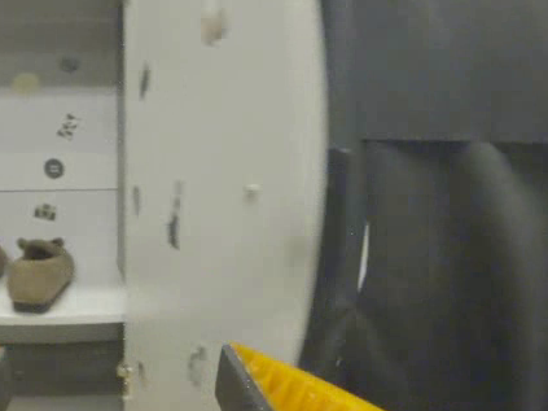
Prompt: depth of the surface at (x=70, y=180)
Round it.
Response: ~72 centimeters

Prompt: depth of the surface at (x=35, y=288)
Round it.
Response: ~50 centimeters

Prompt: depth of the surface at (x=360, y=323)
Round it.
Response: ~128 centimeters

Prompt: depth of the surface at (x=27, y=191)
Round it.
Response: ~69 centimeters

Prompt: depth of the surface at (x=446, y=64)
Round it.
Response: ~97 centimeters

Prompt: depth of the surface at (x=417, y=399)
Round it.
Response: ~103 centimeters

